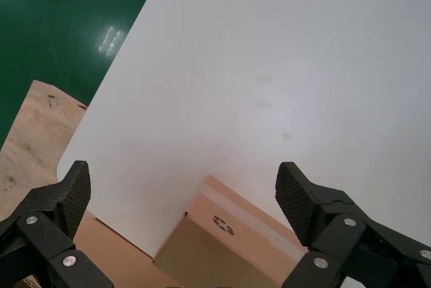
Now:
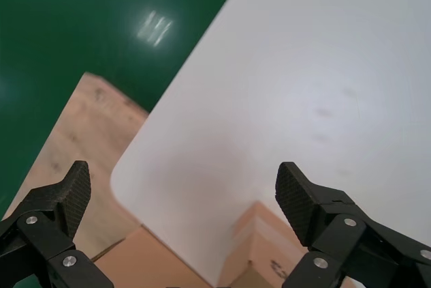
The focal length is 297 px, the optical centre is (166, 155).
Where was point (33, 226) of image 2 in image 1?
on the gripper
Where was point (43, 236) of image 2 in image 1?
on the gripper
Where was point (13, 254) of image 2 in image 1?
on the gripper
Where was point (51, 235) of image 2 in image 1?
on the gripper
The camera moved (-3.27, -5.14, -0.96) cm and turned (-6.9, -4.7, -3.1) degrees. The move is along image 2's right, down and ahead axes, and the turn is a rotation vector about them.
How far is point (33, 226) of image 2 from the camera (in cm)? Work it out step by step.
In image 1: it moves with the camera, so can't triangulate
Depth by eye: about 10.3 cm
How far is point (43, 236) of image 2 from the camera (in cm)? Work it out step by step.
In image 1: it moves with the camera, so can't triangulate
Depth by eye: about 9.7 cm
